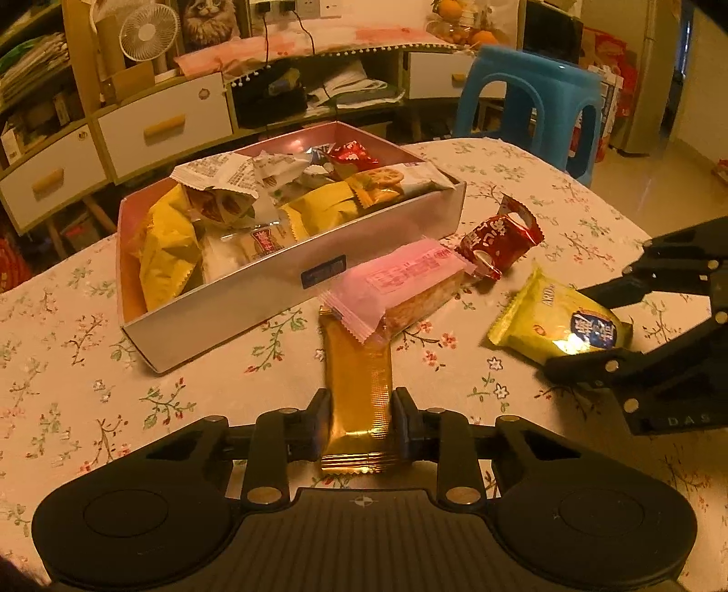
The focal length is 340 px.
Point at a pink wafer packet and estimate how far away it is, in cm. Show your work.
Location: (382, 294)
Endpoints: (381, 256), (421, 317)
Apparent size = √((421 - 381)² + (317 - 256)²) = 73 px
Physical size ≈ 4.2 cm
Distance = focal length × physical size / apparent size = 340 × 4.2 / 73 = 19.6 cm
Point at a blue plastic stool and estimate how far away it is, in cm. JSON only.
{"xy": [562, 91], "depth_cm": 51.7}
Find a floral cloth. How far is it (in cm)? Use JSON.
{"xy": [82, 401], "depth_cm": 17.1}
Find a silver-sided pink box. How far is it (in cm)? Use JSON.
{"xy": [208, 315], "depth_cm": 18.1}
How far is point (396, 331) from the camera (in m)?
0.194
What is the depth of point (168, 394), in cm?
18.0
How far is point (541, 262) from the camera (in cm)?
24.8
